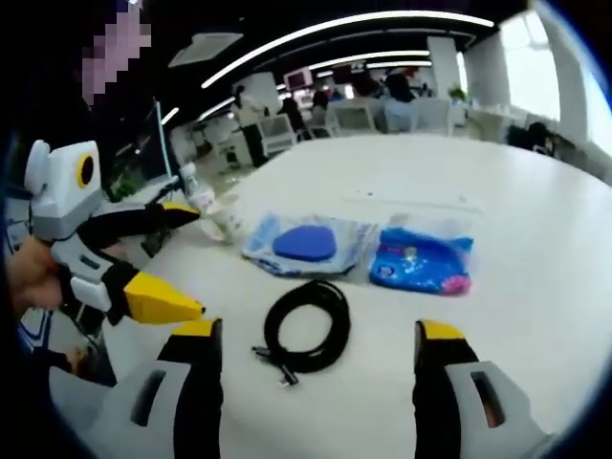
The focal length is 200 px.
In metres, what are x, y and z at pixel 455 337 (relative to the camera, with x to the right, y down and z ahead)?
(0.068, 0.051, 0.072)

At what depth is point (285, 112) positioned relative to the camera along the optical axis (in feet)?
7.80

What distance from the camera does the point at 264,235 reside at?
0.36 meters

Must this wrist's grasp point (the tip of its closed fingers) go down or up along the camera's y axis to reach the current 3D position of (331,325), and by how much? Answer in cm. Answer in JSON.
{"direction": "down", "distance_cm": 4.9}

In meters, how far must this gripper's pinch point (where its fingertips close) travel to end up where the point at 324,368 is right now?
0.09

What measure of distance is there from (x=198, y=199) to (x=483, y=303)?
495 millimetres

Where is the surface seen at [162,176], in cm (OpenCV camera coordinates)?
(-47.5, -17.6, 47.8)

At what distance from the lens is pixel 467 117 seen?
3.25 m

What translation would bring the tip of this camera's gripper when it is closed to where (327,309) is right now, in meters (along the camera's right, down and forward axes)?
(0.003, 0.035, 0.102)

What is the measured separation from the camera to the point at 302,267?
11.24 inches

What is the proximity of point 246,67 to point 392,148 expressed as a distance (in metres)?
5.43

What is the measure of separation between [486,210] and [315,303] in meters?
0.35

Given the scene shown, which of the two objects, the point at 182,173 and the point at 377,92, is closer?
the point at 182,173

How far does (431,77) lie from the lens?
330.6 centimetres

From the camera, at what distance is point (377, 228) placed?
0.965 ft

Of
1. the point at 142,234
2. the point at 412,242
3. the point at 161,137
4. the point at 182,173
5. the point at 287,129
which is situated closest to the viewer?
the point at 142,234

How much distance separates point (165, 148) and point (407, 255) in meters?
0.63

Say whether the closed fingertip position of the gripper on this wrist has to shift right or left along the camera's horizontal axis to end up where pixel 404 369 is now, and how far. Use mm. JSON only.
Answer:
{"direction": "right", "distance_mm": 75}

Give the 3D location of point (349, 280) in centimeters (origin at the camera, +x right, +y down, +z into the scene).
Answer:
(4.4, 6.2, 25.8)

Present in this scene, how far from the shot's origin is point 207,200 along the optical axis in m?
0.36

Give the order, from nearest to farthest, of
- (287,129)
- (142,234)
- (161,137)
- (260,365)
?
(142,234) → (260,365) → (161,137) → (287,129)

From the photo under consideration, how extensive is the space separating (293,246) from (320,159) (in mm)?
472

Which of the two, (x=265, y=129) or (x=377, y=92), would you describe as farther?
(x=265, y=129)

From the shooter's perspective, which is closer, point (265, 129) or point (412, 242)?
point (412, 242)

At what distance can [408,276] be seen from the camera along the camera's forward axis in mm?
226

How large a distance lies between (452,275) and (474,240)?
10.0 cm

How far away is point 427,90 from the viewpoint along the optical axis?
3621 mm
